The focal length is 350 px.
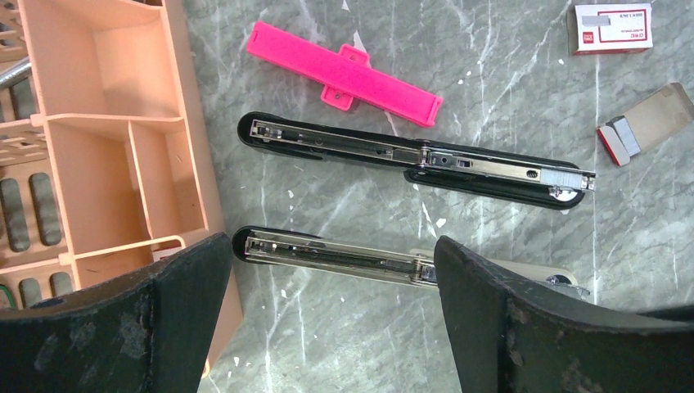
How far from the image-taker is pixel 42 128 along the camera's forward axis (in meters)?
0.21

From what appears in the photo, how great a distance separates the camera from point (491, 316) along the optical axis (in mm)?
91

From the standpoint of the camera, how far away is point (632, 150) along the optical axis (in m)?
0.31

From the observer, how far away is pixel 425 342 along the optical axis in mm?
300

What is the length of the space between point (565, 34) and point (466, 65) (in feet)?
0.31

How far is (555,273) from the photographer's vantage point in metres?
0.30

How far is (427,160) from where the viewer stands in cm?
27.2

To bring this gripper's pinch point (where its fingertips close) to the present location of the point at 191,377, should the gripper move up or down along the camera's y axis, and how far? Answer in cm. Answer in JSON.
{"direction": "down", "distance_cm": 3.9}

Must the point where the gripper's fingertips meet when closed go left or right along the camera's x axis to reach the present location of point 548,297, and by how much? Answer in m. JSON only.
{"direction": "right", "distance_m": 0.054}

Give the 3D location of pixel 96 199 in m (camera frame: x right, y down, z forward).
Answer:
(-0.160, 0.000, 0.224)

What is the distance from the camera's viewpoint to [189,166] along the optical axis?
10.72 inches

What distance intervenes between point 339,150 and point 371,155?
0.03 metres

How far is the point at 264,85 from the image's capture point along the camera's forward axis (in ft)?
0.96

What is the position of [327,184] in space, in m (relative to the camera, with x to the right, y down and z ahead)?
(-0.015, -0.012, 0.295)

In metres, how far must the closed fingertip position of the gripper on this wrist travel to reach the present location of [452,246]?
0.05

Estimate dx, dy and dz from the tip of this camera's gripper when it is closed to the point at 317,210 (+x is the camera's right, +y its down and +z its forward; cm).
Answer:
(-1.8, -0.8, 14.5)

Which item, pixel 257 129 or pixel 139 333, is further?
pixel 257 129

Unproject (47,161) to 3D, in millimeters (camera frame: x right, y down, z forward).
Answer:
(-235, -29, 275)

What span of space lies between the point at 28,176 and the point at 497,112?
0.39m

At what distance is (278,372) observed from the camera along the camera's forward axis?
0.29 metres

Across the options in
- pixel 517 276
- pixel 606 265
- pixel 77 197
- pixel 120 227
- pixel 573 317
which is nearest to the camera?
pixel 573 317

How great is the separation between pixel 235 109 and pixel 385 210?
0.15 meters

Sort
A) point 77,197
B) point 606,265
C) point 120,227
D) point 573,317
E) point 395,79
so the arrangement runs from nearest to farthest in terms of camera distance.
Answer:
point 573,317, point 77,197, point 120,227, point 395,79, point 606,265

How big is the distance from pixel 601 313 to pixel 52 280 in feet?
1.16

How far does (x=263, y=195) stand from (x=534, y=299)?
0.24 meters

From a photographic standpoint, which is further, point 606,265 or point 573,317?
point 606,265

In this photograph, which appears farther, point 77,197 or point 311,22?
point 311,22
